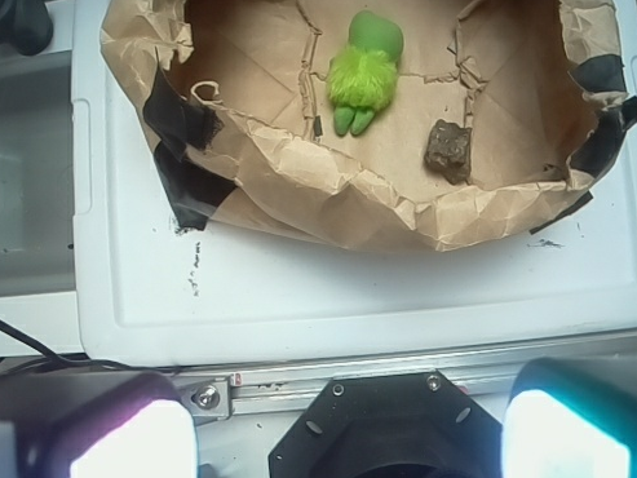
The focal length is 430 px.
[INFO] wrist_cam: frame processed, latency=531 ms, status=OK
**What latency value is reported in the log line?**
The reported latency is 531 ms.

**Report the depth value at the rock at column 449, row 149. (Unit: centimetres) Reply in plain English.**
Estimated at 28.0 cm.

**Camera-to-green fuzzy plush toy at column 363, row 71 range in centimetres? Reply in plain English.**
Somewhere near 26.8 cm.

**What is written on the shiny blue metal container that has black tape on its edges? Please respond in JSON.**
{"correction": "The container with black tape on its edges is not shiny blue metal; it appears to be made of crumpled brown paper, and no writing is visible on it."}

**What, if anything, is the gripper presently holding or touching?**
The gripper does not appear to be holding or touching anything.

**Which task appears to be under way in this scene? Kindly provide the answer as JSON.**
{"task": "The gripper appears to be positioned near an open container, possibly to pick up one of the items inside it, although no grasp has begun."}

**Looking at this photo, what's the depth of the point at column 544, row 110 in centimetres? Reply in plain English.**
The depth is 28.1 cm.

